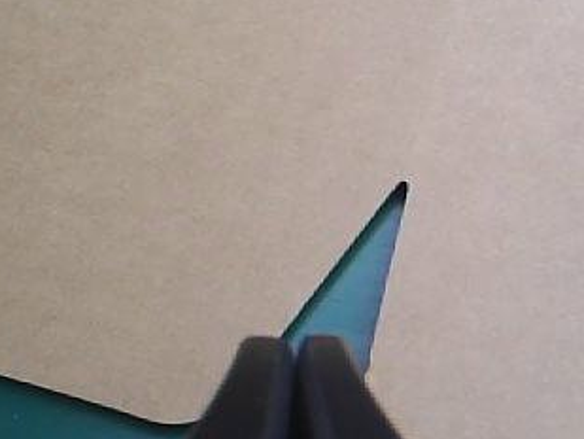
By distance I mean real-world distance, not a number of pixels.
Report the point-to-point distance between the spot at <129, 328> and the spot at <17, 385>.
They're about 3.3 cm apart.
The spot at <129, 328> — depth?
It's 26.7 cm away.
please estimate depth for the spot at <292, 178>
It's 29.6 cm away.
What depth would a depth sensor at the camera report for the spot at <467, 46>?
Approximately 33.0 cm.
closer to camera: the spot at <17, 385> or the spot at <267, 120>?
The spot at <17, 385>.
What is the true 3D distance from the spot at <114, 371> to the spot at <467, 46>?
About 16.7 cm, straight-line.
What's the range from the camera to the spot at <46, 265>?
About 27.7 cm.
